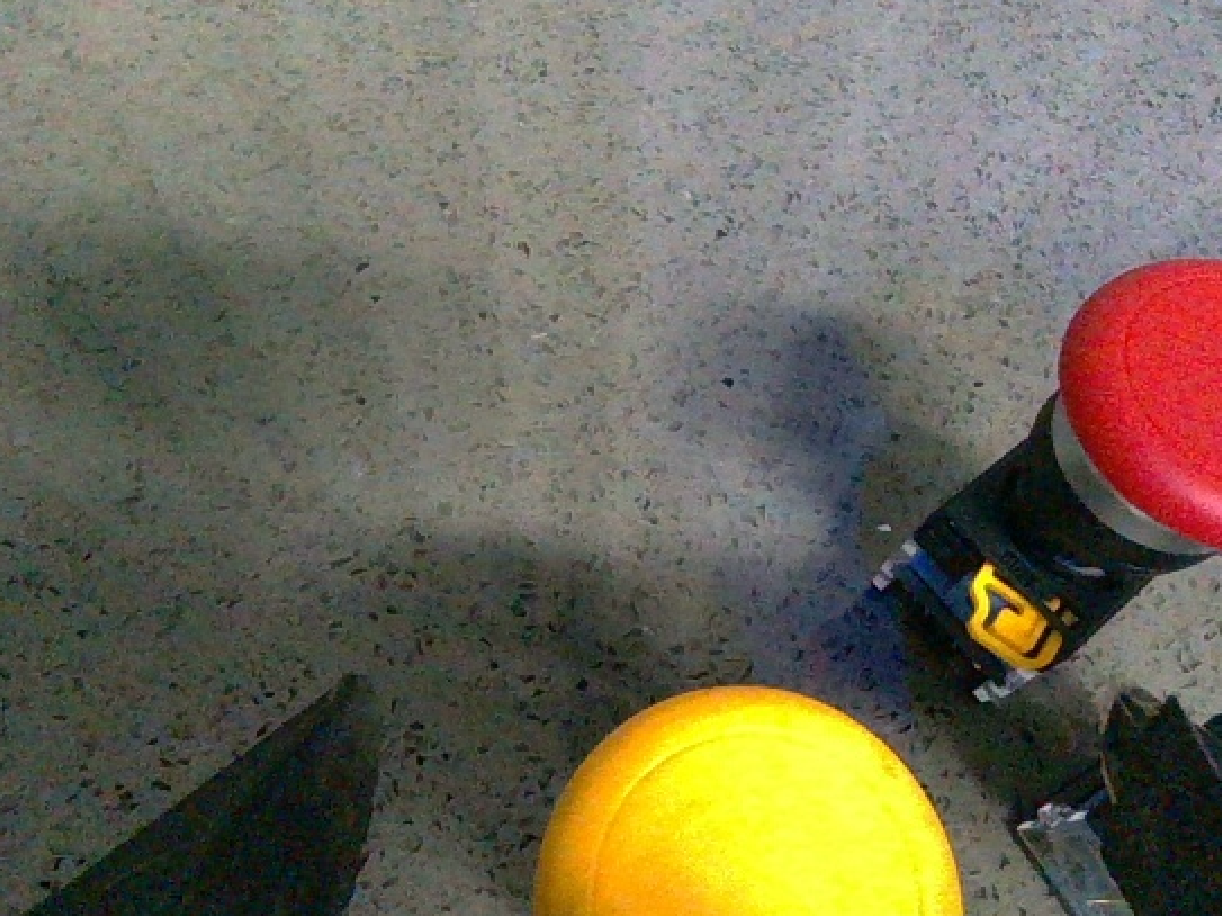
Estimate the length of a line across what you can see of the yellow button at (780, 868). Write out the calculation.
Real size ≈ 3.6 cm
Edges: (538, 868), (955, 868)
Size in pixels = 955 - 538 = 417 px
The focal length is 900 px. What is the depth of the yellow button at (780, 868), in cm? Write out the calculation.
Depth = focal length × real size / size in pixels = 900 × 3.6 / 417 = 7.8 cm
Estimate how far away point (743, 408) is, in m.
0.182
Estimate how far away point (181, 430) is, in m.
0.174
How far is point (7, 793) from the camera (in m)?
0.144
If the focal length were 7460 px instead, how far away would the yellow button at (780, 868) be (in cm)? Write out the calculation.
Depth = focal length × real size / size in pixels = 7460 × 3.6 / 417 = 64.4 cm
